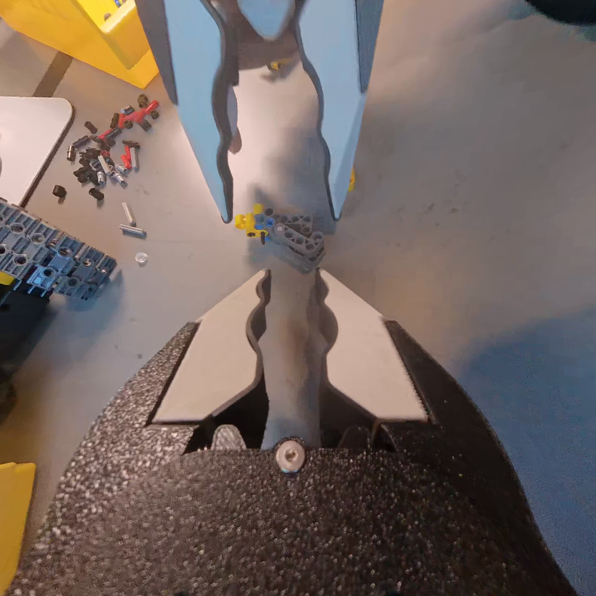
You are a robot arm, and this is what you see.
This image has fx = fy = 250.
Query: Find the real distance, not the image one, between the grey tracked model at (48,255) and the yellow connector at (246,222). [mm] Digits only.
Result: 129
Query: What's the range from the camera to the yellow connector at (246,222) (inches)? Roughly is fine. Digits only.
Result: 7
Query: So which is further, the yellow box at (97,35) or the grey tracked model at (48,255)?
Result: yellow box
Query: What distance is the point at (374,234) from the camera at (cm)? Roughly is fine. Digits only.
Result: 17
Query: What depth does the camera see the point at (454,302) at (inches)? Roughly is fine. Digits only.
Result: 6
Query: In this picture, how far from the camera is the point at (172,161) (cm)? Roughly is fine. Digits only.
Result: 22
